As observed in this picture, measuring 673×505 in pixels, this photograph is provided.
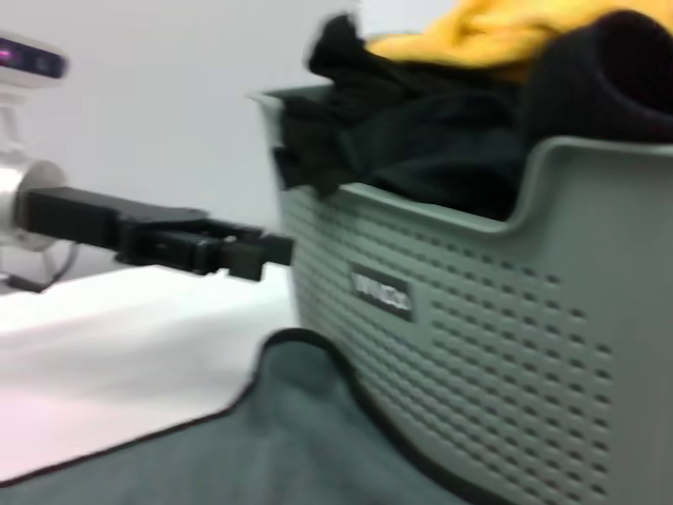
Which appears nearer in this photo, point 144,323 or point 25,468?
point 25,468

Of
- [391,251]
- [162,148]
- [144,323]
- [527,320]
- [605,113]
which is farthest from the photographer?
[162,148]

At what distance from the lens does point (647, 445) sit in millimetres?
237

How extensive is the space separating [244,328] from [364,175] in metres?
0.24

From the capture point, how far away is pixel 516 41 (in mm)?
383

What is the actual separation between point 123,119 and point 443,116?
0.44m

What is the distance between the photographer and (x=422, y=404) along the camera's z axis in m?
0.34

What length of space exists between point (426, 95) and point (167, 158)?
1.332 feet

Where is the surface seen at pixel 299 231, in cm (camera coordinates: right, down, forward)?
(-3.1, -1.5, 44.1)

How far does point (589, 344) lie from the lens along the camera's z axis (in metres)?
0.24

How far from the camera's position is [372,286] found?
360 millimetres

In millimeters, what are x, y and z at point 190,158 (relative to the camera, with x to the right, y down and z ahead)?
(-174, -109, 727)

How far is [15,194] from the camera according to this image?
38.6cm

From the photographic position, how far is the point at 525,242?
25.2 centimetres

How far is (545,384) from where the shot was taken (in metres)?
0.27

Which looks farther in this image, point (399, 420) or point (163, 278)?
point (163, 278)

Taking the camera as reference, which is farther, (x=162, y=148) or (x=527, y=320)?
(x=162, y=148)

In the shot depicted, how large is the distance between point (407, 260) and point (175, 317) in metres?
0.32

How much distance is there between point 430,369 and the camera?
13.01 inches

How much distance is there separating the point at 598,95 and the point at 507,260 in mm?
80

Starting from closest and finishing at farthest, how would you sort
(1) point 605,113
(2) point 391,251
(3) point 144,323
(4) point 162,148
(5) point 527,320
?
(1) point 605,113
(5) point 527,320
(2) point 391,251
(3) point 144,323
(4) point 162,148

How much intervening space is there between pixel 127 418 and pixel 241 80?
1.434 ft

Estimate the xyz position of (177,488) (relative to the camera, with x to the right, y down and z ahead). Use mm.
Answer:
(-89, 125, 343)
